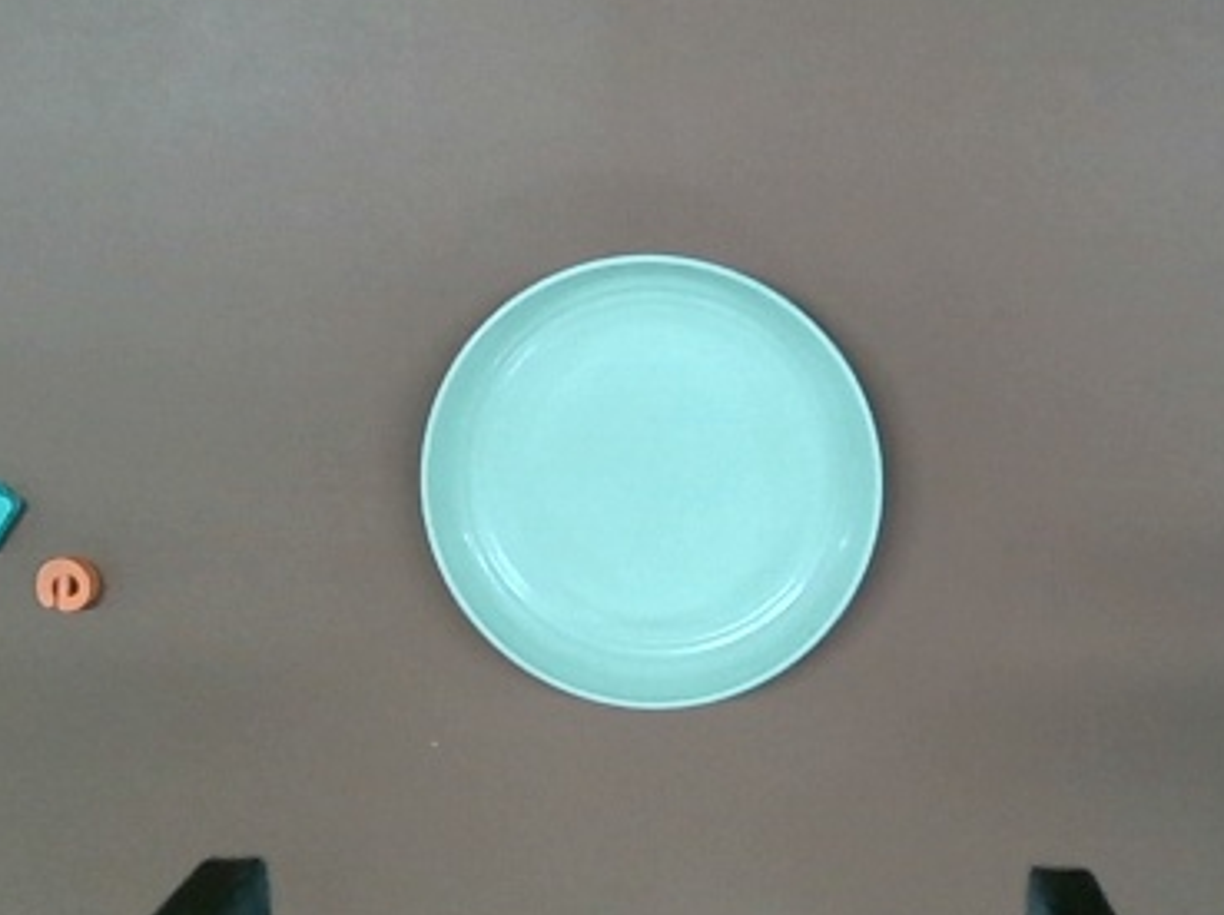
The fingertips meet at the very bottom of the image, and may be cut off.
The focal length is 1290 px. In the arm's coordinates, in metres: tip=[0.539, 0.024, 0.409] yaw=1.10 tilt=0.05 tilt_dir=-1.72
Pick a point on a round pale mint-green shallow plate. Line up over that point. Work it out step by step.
Round pale mint-green shallow plate: at (651, 465)
Spot straight below the gripper: (755, 442)
Error right in the picture ≈ -0.046 m
Error up in the picture ≈ -0.010 m
Picture right, in the arm's axes = (cos(yaw), sin(yaw)) = (cos(1.10), sin(1.10)) = (0.454, 0.891)
Picture up, in the arm's axes = (-sin(yaw), cos(yaw)) = (-0.891, 0.454)
Move = error right × picture right + error up × picture up = -0.046 × (0.454, 0.891) + (-0.010) × (-0.891, 0.454) = (-0.012, -0.046) m
New position = tip + move = (0.539, 0.024) + (-0.012, -0.046) = (0.527, -0.022) m
Length of the move = √((-0.012)² + (-0.046)²) = 0.048 m
Lined up before the move (within 0.02 m)? 0.048 ≥ 0.02, so no
